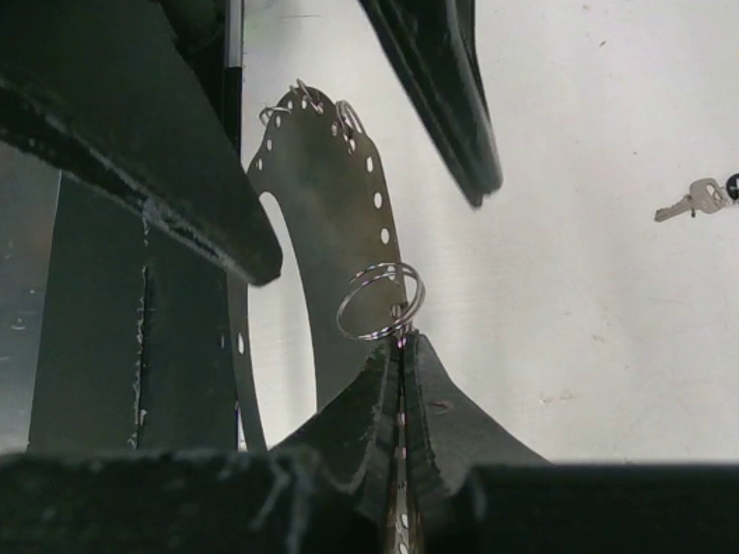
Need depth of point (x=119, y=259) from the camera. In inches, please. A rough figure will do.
roughly 16 inches
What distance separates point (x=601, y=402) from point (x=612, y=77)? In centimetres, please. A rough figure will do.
roughly 24 centimetres
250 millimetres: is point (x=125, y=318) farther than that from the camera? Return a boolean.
true
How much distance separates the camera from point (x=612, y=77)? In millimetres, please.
roughly 437 millimetres
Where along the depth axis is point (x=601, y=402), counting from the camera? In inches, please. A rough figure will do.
roughly 14 inches
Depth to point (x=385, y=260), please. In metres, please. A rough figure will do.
roughly 0.16 metres
